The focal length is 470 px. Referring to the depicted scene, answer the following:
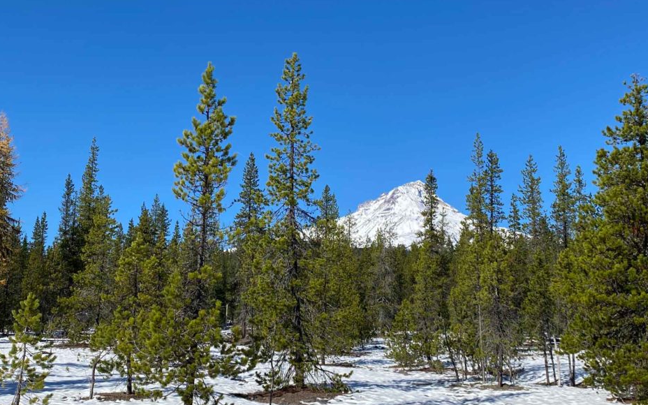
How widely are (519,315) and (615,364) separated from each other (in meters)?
23.0

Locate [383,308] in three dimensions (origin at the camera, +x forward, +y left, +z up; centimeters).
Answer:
(5325, -670, -1199)

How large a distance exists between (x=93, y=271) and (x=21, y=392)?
29.9 meters

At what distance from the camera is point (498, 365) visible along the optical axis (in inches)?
1068

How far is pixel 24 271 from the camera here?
50109mm

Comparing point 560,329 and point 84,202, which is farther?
point 84,202

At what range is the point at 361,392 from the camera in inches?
917

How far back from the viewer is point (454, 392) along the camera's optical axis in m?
25.8

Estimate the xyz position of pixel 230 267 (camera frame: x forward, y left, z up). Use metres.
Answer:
(75.39, 15.13, -10.39)

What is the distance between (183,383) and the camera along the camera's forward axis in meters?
14.3

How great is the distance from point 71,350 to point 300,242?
24.6 m

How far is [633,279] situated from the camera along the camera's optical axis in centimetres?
1327

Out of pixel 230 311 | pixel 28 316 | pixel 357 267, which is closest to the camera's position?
pixel 28 316

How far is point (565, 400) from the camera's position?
22951mm

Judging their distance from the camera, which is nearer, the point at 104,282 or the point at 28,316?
the point at 28,316

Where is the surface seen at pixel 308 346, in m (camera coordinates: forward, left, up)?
(22.23, 0.75, -6.80)

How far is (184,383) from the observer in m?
14.3

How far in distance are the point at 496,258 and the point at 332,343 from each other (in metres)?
10.5

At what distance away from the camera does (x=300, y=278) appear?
75.5 ft

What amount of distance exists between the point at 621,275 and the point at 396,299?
44754 millimetres

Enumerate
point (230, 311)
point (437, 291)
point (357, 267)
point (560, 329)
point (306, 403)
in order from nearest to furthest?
point (306, 403), point (560, 329), point (437, 291), point (357, 267), point (230, 311)

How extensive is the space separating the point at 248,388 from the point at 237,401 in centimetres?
390

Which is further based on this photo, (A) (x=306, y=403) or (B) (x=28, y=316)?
(A) (x=306, y=403)
